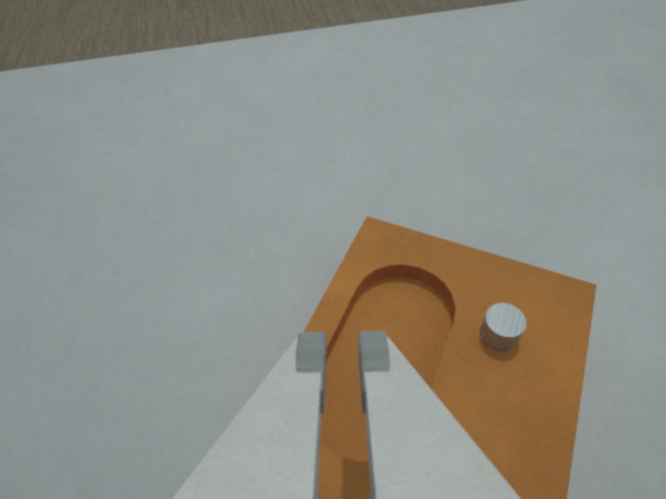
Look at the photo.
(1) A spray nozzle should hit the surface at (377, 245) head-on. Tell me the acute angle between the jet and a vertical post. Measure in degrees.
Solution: 0
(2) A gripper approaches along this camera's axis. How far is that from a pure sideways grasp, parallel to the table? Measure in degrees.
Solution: 50
